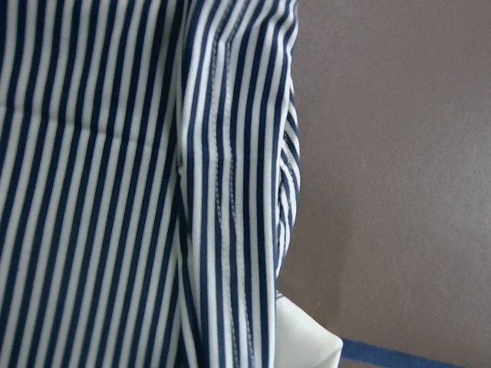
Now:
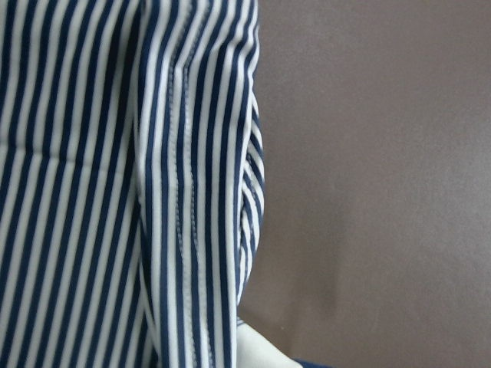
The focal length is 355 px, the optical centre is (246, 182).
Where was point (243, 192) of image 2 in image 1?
[281, 167]
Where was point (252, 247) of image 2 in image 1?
[290, 223]
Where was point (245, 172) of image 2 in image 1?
[282, 149]
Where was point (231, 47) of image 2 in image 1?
[272, 22]
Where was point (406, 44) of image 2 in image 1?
[434, 25]
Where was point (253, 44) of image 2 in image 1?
[293, 21]
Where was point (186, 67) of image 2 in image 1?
[228, 41]
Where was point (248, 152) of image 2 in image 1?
[285, 130]
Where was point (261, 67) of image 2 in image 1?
[295, 48]
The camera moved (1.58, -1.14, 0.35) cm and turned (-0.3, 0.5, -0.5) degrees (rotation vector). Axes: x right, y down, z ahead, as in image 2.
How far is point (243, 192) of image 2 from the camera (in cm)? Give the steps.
Same point in image 1: (281, 167)
Lens distortion: small
With the camera's turn undone = (281, 167) rotated by (0.3, -0.5, 0.5) degrees = (278, 165)
Parallax in x = 278 - 243 = 35 px
Pixels from centre = 278 - 246 = 32 px
Depth = (focal length · move right - pixels from centre · move ahead) / parallax = (355 · 1.58 - 32 · 0.35) / 35 = (560.9 - 11.2) / 35 = 549.7 / 35 = 15.7 cm
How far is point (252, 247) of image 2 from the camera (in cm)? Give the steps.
Same point in image 1: (290, 223)
Lens distortion: small
With the camera's turn undone = (290, 223) rotated by (0.3, -0.5, 0.5) degrees = (286, 221)
Parallax in x = 286 - 252 = 34 px
Pixels from centre = 286 - 246 = 40 px
Depth = (focal length · move right - pixels from centre · move ahead) / parallax = (355 · 1.58 - 40 · 0.35) / 34 = (560.9 - 14) / 34 = 546.9 / 34 = 16.1 cm
